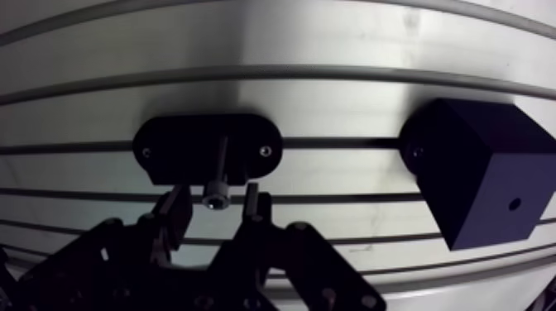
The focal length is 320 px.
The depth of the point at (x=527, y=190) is 147 mm.
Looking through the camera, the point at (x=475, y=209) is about 154 mm away.
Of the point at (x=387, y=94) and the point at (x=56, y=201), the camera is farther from the point at (x=56, y=201).
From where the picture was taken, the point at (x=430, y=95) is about 191 mm away.
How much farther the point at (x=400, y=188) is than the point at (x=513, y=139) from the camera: 90 mm.
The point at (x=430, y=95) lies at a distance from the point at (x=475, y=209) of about 82 mm.
